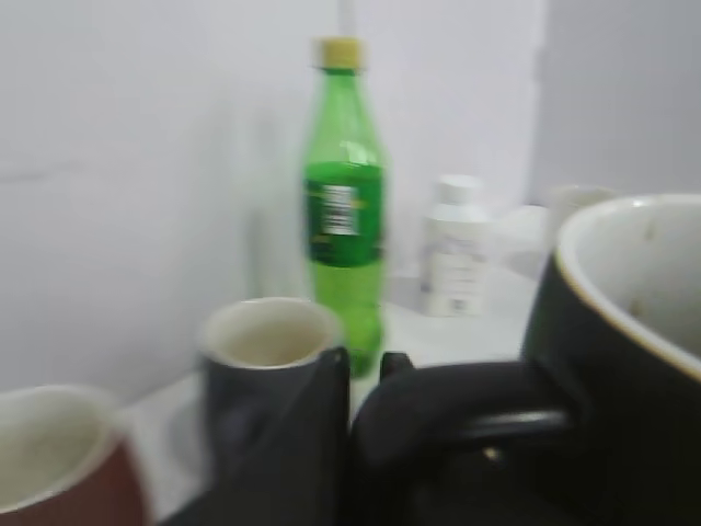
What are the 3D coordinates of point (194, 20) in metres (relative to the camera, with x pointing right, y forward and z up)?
(-0.102, 0.353, 0.146)

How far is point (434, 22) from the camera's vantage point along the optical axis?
21.50 inches

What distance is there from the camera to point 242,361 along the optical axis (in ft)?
1.084

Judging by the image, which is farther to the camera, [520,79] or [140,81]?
[520,79]

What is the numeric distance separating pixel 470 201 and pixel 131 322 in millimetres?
285

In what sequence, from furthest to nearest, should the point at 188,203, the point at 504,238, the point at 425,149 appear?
the point at 504,238, the point at 425,149, the point at 188,203

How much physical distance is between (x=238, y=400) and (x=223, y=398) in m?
0.012

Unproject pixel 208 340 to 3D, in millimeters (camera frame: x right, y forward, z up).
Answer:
(-79, 301, -53)

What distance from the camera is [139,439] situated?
34.4 centimetres

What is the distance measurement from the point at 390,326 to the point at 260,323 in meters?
0.167

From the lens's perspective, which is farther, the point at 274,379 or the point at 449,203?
the point at 449,203

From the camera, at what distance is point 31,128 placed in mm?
297

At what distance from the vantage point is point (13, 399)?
0.251 metres

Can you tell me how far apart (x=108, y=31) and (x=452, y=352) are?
13.07 inches

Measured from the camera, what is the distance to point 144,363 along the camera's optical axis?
384 mm

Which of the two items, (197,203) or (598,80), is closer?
(197,203)

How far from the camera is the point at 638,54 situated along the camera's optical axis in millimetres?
683

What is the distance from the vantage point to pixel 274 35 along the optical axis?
403mm

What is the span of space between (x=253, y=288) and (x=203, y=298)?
4.8 cm

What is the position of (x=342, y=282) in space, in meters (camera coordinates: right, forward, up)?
(-0.006, 0.374, -0.026)

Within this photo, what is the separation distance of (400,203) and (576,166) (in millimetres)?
336

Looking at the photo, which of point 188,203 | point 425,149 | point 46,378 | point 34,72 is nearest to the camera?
point 34,72

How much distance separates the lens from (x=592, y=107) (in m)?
0.734
